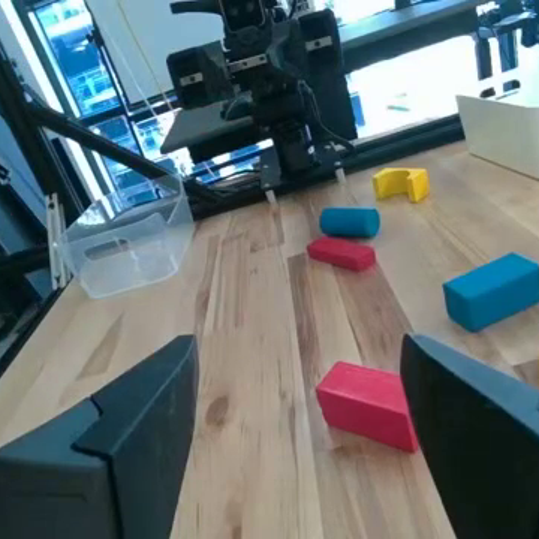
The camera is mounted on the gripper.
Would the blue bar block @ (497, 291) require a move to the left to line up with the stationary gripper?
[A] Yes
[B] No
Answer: A
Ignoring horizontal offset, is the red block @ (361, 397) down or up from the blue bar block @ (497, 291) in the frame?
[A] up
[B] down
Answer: B
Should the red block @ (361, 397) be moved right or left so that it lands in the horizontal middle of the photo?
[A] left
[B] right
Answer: A
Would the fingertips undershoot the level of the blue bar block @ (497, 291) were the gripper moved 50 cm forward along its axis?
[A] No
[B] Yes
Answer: A
